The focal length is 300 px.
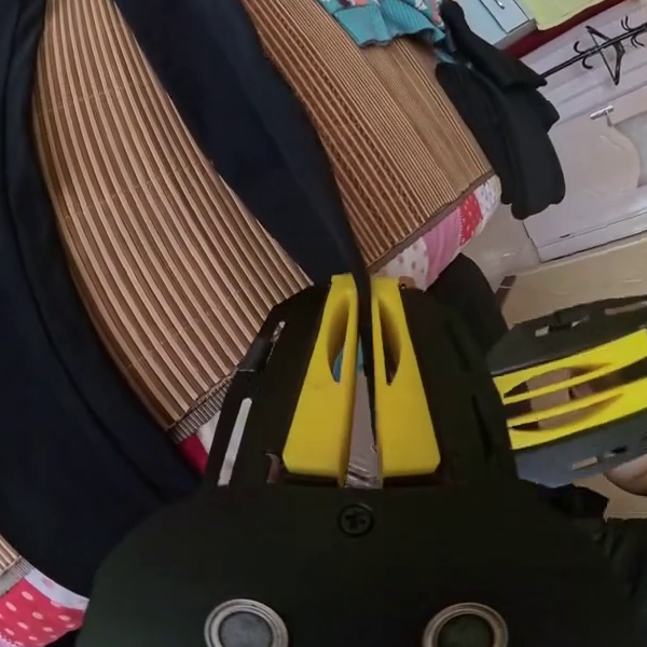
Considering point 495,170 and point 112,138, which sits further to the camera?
point 495,170

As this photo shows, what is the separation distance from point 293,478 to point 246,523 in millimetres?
17

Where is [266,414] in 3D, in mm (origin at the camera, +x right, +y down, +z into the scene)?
(-15, 23, 76)

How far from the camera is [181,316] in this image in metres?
0.18

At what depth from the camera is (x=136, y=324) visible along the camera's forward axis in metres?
0.17

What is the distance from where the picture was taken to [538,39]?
1.10 metres

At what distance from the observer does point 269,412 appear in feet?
0.25

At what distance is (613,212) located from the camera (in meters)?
1.54

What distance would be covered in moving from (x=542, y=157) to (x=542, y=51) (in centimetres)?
188.8

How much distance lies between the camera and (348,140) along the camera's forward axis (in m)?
0.29

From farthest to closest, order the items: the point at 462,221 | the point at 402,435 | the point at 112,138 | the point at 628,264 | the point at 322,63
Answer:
the point at 628,264 → the point at 462,221 → the point at 322,63 → the point at 112,138 → the point at 402,435

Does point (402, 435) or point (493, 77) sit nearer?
point (402, 435)

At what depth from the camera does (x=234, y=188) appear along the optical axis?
8.23 inches

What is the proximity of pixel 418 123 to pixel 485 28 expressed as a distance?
1850mm

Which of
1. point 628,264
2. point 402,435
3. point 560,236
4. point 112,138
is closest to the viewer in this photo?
point 402,435

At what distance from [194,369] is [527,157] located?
0.69m

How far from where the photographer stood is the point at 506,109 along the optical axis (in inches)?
17.40

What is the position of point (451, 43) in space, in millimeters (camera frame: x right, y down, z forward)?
(268, -628, 457)

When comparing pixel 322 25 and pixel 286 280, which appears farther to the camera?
pixel 322 25

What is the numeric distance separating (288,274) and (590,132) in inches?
99.47

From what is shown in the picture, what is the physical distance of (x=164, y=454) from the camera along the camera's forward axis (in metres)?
0.17

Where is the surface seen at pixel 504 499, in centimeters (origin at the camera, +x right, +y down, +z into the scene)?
(3.4, 3.6, 4.8)

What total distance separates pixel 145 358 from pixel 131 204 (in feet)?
0.33
